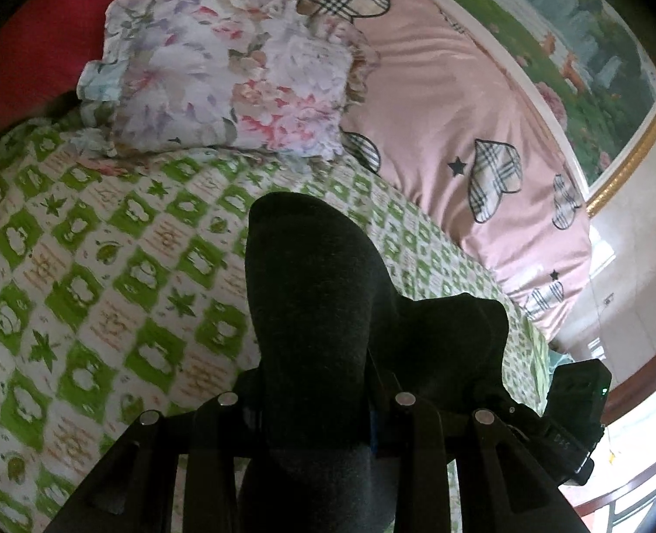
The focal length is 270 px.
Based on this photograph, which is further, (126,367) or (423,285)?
(423,285)

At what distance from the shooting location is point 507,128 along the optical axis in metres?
0.425

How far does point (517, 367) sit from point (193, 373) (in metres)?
0.747

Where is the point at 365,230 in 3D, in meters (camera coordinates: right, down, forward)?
(0.059, -0.058, 0.424)

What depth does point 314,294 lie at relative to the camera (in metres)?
0.110

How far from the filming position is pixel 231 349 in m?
0.205

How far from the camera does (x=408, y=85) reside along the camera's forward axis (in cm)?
41.8

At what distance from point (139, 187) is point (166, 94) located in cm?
10.7

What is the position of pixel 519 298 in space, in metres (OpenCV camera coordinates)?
(0.672, 0.104, 0.763)

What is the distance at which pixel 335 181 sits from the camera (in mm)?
451

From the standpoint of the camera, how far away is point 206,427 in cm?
6.1

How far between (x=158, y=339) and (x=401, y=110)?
1.760ft

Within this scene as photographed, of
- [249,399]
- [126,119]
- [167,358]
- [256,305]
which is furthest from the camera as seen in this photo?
[126,119]

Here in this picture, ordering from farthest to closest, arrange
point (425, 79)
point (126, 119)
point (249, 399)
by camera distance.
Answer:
1. point (425, 79)
2. point (126, 119)
3. point (249, 399)

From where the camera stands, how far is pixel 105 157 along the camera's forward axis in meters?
0.201

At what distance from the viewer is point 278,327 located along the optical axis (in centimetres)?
10.3

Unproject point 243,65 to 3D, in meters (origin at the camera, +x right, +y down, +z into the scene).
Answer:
(-0.099, -0.246, 0.247)

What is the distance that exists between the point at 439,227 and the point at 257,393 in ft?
2.016

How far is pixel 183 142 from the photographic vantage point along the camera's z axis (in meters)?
0.259

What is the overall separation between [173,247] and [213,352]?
103mm

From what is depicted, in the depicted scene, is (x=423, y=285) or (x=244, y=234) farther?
(x=423, y=285)

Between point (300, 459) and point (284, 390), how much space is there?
25 millimetres
